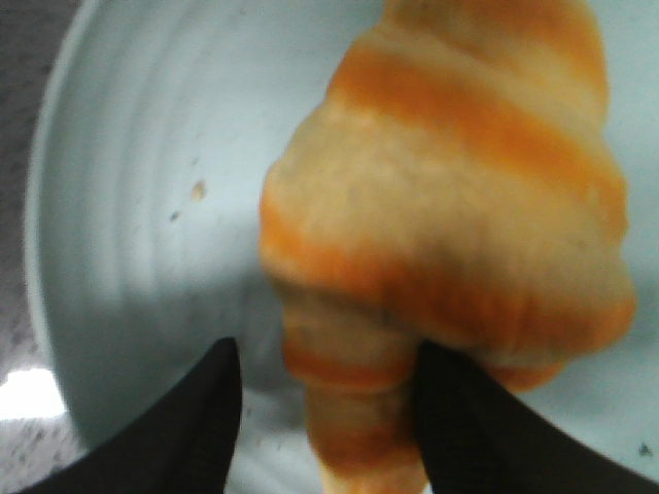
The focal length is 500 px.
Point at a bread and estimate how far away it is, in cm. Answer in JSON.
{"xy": [453, 206], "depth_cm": 9.8}
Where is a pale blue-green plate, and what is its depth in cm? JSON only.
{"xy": [135, 185], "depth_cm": 12.9}
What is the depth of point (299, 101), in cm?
13.6
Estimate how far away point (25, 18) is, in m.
0.128
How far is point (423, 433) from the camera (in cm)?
10.8
